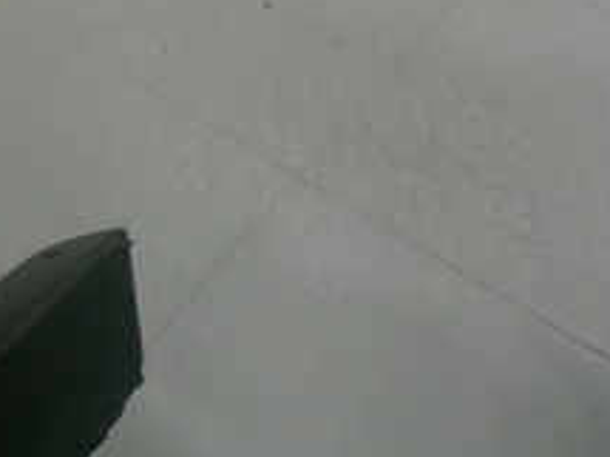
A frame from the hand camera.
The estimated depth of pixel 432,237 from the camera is 6 in.
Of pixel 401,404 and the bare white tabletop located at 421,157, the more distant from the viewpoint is the bare white tabletop located at 421,157.
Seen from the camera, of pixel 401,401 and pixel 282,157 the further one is pixel 282,157.
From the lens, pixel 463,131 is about 6 in away.
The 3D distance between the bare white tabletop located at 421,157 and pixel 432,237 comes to 1 in.
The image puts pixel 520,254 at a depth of 6 in.
